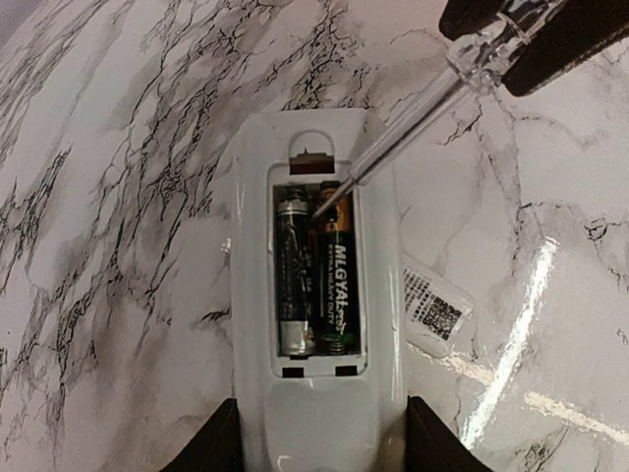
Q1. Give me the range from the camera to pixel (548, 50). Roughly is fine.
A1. 4 cm

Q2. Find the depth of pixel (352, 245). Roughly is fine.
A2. 9 cm

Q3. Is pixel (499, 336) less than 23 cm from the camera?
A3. yes

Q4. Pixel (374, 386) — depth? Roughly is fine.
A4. 8 cm

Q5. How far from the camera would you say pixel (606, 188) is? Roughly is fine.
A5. 11 cm

